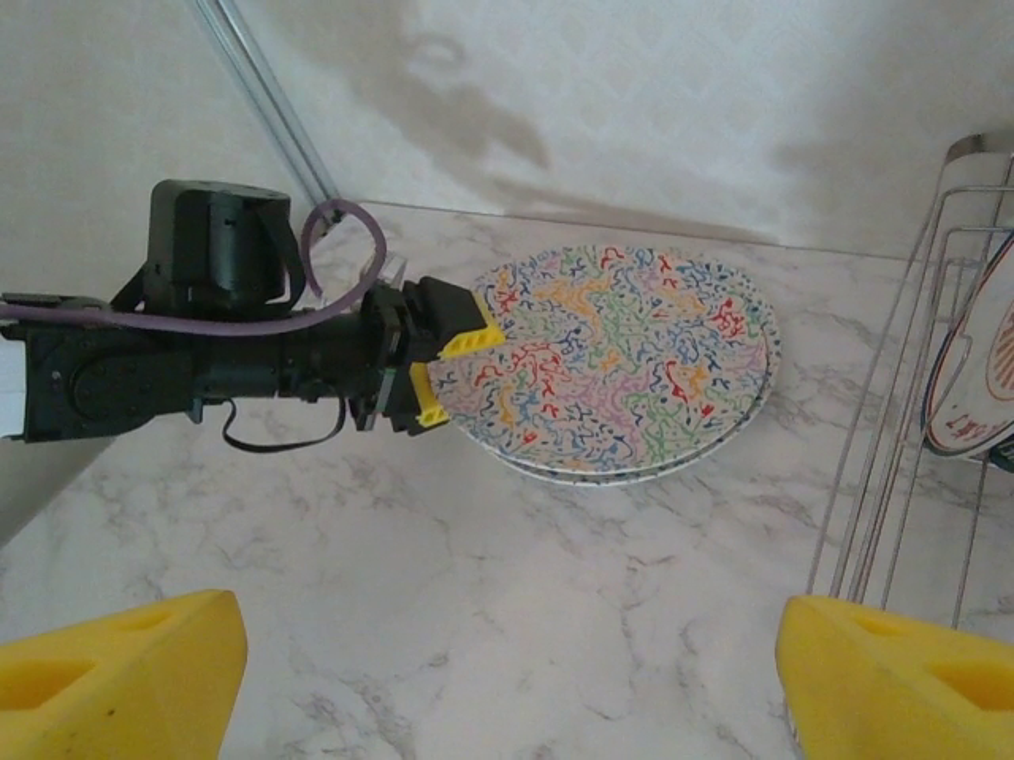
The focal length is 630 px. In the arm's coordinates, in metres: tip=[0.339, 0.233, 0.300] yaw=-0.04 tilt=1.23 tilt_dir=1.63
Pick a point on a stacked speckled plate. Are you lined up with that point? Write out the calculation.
Stacked speckled plate: pixel (618, 357)
Spot straight below the gripper: below the picture
Error right in the picture ≈ 0.013 m
Error up in the picture ≈ 0.323 m
Picture right, in the arm's axes = (cos(yaw), sin(yaw)) = (cos(-0.04), sin(-0.04)) = (0.999, -0.040)
Picture up, in the arm's axes = (-sin(yaw), cos(yaw)) = (0.040, 0.999)
Move = error right * picture right + error up * picture up = 0.013 * (0.999, -0.040) + 0.323 * (0.040, 0.999) = (0.026, 0.322) m
Goal = tip + move = (0.339, 0.233) + (0.026, 0.322) = (0.365, 0.555) m
Distance to move = sqrt(0.026^2 + 0.322^2) = 0.323 m
Lined up (within 0.02 m)? 0.323 >= 0.02, so no
